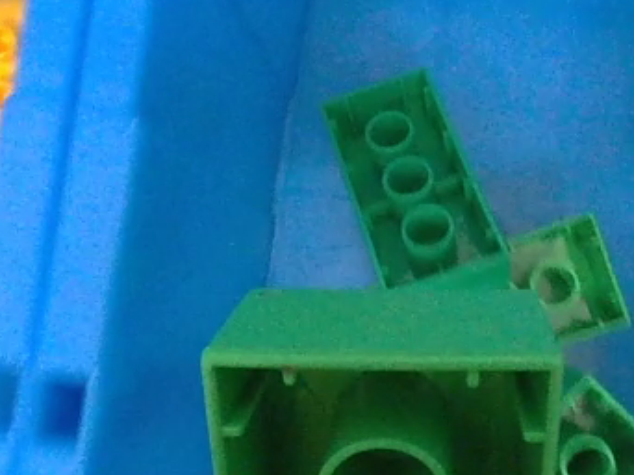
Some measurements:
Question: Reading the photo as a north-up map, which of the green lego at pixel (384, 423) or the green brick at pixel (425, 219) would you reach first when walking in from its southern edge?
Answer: the green lego

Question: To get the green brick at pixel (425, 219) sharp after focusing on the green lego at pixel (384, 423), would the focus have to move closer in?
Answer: no

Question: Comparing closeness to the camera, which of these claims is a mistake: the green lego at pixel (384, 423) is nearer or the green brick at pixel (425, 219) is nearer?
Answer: the green brick is nearer

